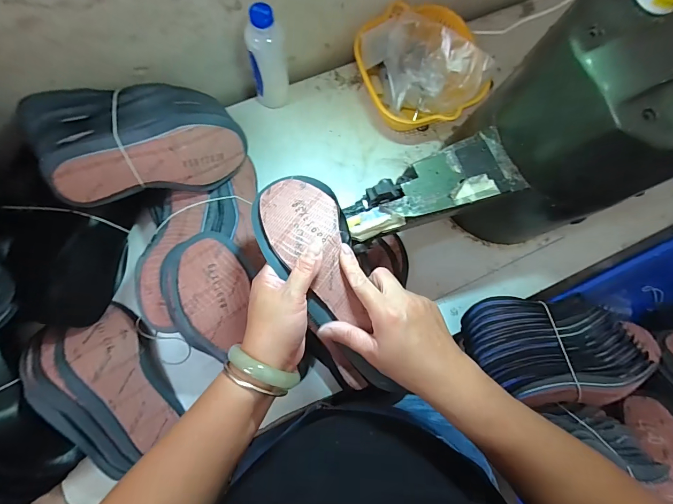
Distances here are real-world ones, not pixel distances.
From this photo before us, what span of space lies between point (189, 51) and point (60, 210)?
11.53 inches

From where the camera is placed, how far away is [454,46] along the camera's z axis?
547 millimetres

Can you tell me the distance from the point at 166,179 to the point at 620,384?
26.76 inches

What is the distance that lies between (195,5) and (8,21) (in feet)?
0.650

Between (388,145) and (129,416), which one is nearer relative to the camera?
(129,416)

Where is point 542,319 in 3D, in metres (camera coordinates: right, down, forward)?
(0.311, 0.101, 0.510)

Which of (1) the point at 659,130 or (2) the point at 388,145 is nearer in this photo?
(1) the point at 659,130

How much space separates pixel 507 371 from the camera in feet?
1.669

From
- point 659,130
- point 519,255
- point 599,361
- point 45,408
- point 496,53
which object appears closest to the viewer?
point 659,130

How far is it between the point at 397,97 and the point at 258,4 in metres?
0.247

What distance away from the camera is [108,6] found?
1.283 ft

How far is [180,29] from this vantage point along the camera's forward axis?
1.490 ft

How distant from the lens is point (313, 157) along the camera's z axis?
590 millimetres

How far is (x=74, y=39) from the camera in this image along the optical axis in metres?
0.409

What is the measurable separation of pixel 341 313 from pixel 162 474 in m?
0.191

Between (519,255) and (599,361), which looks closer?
(599,361)

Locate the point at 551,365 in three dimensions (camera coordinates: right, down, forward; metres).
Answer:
(0.308, 0.163, 0.486)

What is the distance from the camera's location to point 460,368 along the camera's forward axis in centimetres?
29.4

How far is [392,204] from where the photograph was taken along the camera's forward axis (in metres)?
0.388

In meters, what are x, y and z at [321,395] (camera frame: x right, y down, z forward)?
(-0.024, 0.222, 0.526)

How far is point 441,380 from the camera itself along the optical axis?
0.290 meters

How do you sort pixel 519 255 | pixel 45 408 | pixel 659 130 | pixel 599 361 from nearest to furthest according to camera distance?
pixel 659 130
pixel 45 408
pixel 599 361
pixel 519 255

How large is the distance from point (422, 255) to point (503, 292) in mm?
142
